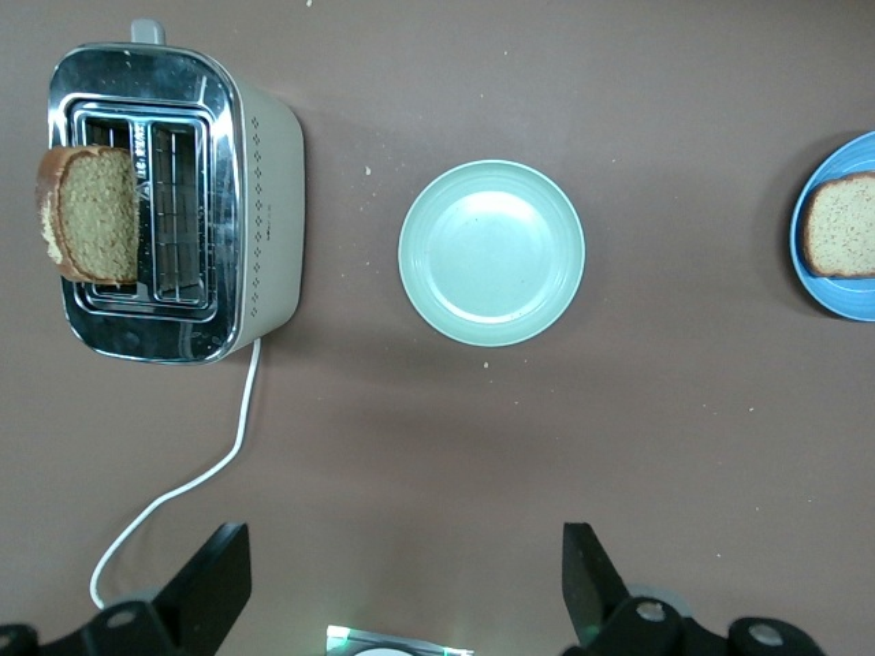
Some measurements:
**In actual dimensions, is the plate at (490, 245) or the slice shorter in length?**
slice

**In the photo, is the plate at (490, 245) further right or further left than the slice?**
right

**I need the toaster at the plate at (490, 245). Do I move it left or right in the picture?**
right

